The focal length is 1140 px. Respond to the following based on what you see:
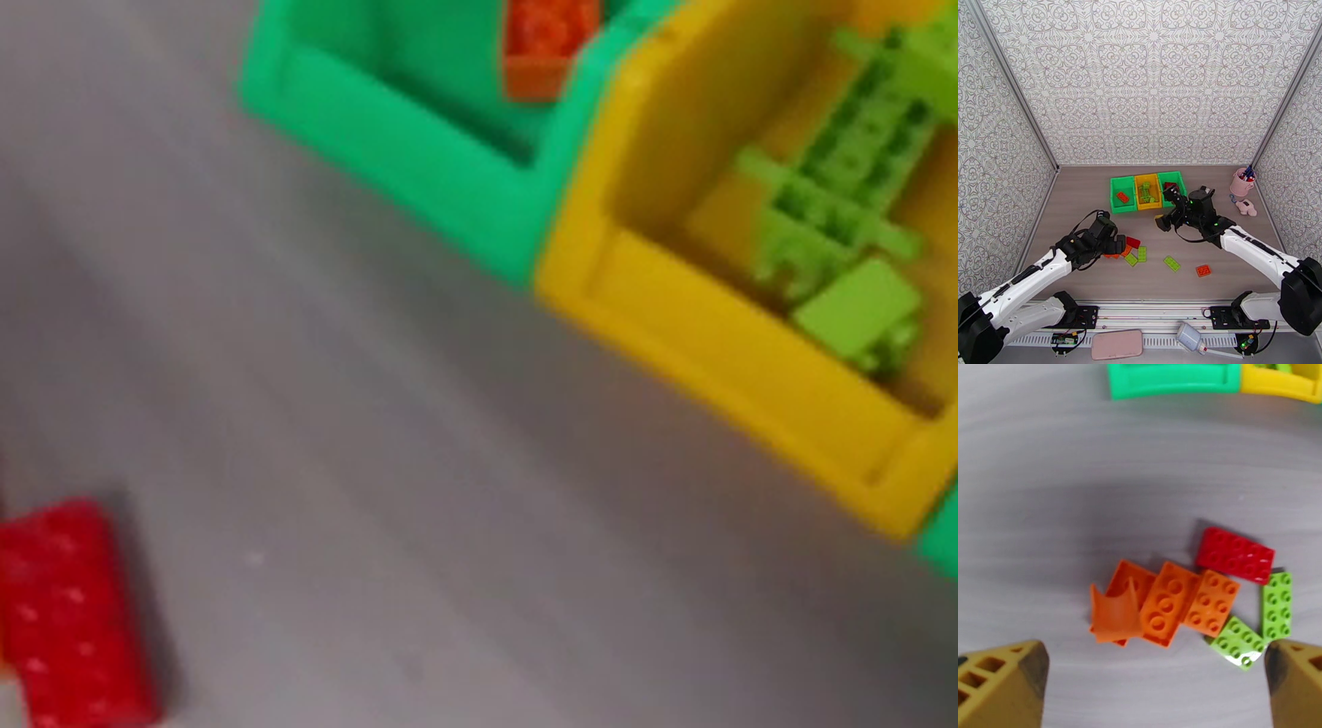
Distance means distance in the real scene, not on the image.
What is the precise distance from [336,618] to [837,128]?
20.7 cm

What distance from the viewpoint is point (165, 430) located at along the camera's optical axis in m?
0.33

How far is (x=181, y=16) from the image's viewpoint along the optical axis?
41.2cm

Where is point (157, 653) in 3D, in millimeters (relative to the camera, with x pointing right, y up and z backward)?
(-88, -81, -294)

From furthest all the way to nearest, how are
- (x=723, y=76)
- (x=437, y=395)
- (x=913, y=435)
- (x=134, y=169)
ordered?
(x=134, y=169), (x=437, y=395), (x=723, y=76), (x=913, y=435)

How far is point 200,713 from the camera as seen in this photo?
28.5cm

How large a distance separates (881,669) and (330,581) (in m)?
0.15

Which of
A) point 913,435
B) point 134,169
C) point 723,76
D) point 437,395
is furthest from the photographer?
point 134,169

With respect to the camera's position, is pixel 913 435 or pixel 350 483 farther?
pixel 350 483

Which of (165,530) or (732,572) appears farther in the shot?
(165,530)

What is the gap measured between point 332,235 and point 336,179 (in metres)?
0.02

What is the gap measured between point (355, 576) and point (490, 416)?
59 millimetres

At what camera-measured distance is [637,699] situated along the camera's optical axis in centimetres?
27.8

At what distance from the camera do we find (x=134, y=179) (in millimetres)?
375

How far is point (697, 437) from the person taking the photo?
311 mm

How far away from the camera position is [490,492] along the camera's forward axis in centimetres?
31.0

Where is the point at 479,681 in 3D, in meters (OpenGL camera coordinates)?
(0.000, -0.082, -0.284)

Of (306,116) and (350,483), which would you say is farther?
(306,116)

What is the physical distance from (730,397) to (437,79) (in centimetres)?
16.7

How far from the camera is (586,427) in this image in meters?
0.32

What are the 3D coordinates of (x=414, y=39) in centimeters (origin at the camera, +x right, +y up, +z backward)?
(-2.3, 11.3, -38.6)

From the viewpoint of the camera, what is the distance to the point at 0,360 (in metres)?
0.34

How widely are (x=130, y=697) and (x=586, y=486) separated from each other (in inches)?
5.30
